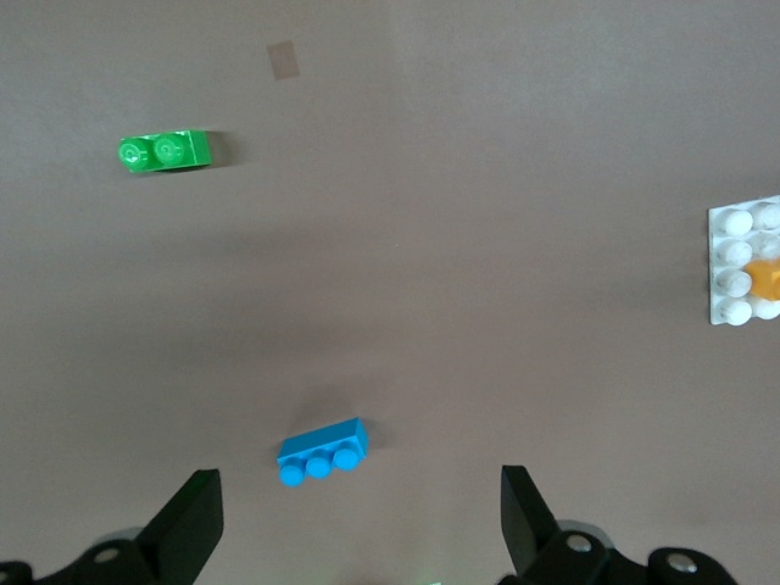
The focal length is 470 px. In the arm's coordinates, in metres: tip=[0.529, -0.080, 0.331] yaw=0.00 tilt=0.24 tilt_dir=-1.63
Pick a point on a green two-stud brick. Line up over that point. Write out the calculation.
Green two-stud brick: at (179, 149)
Going straight down, the gripper lands at: (387, 253)
Offset right in the image ≈ -0.173 m
Offset up in the image ≈ 0.108 m
Image right, in the arm's axes = (cos(yaw), sin(yaw)) = (cos(0.00), sin(0.00)) = (1.000, 0.000)
Image up, in the arm's axes = (-sin(yaw), cos(yaw)) = (0.000, 1.000)
Move = offset right · image right + offset up · image up = -0.173 · (1.000, 0.000) + 0.108 · (0.000, 1.000) = (-0.173, 0.108) m
Goal = tip + move = (0.529, -0.080) + (-0.173, 0.108) = (0.356, 0.028) m
Length of the move = √((-0.173)² + 0.108²) = 0.204 m
Already lined up (within 0.02 m)? 0.204 ≥ 0.02, so no
